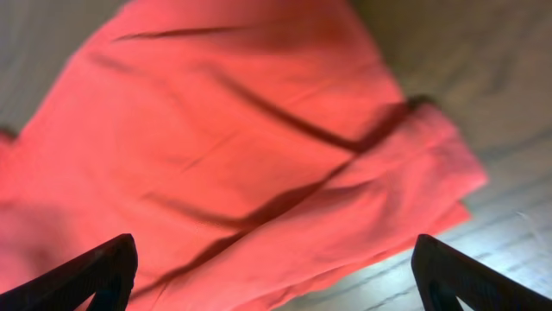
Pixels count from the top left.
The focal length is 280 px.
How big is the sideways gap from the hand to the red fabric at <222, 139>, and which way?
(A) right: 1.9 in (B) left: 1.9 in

(B)

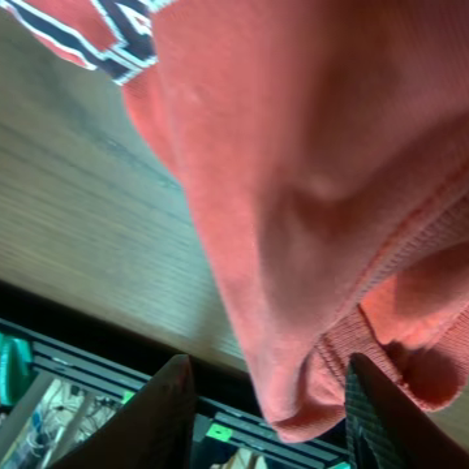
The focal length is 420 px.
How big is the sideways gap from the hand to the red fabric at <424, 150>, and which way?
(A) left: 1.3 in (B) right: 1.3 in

(B)

